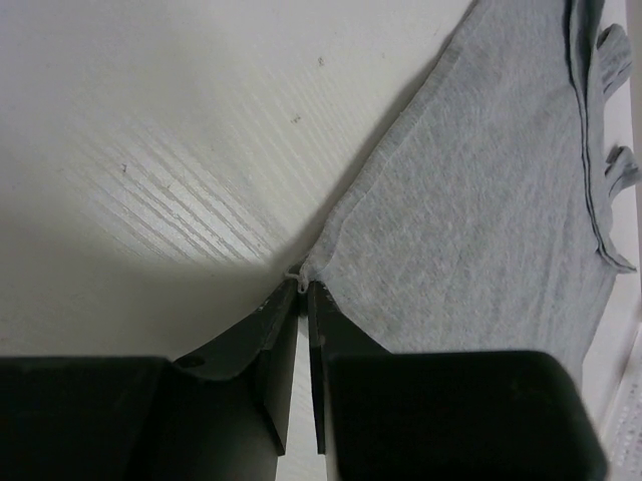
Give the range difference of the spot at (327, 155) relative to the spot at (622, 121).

-25.5 cm

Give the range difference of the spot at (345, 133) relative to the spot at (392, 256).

-2.7 cm

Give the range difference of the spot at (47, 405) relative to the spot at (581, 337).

-40.2 cm

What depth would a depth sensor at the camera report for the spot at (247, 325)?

9.8 cm

